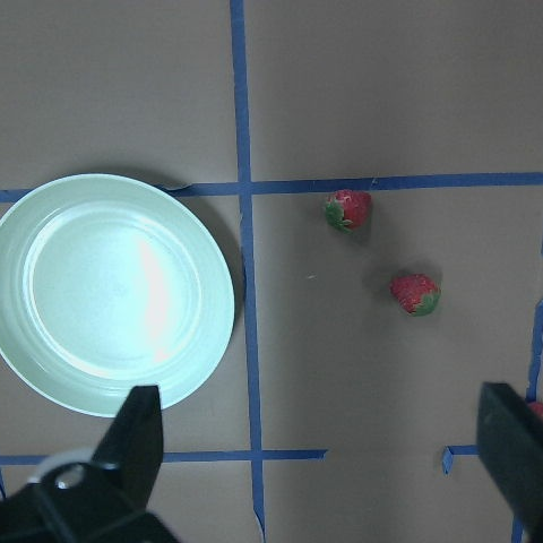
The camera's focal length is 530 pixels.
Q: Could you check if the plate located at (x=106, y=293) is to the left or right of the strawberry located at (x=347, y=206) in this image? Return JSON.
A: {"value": "left"}
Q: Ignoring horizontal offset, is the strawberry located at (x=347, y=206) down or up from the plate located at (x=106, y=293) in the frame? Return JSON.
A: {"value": "up"}
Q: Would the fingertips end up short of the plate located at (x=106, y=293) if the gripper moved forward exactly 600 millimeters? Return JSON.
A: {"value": false}
